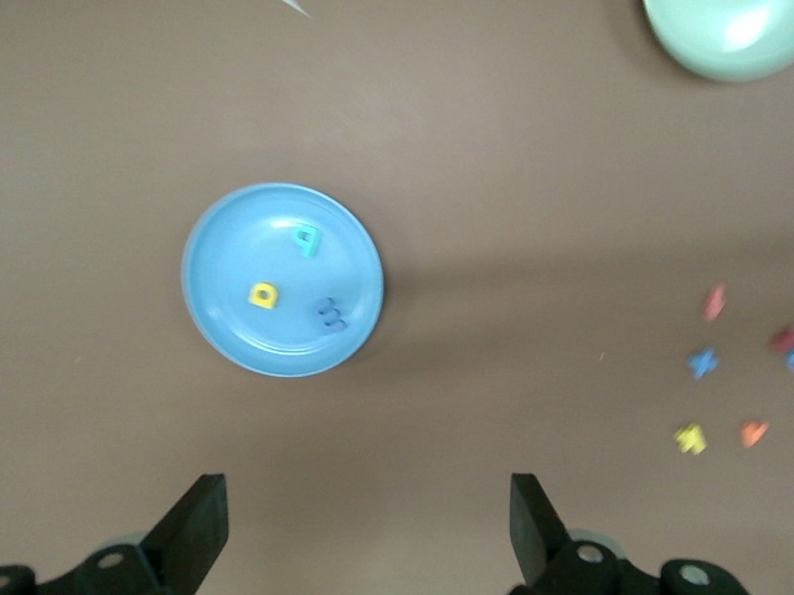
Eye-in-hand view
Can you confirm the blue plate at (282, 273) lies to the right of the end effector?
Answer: No.
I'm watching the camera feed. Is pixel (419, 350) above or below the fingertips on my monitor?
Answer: Above.
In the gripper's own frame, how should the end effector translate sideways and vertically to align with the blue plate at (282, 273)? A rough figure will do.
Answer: 0.11 metres to the left / 0.06 metres up.
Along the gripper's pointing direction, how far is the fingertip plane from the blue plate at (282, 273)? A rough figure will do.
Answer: Roughly 0.34 metres.
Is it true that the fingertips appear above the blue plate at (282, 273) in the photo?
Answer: No.
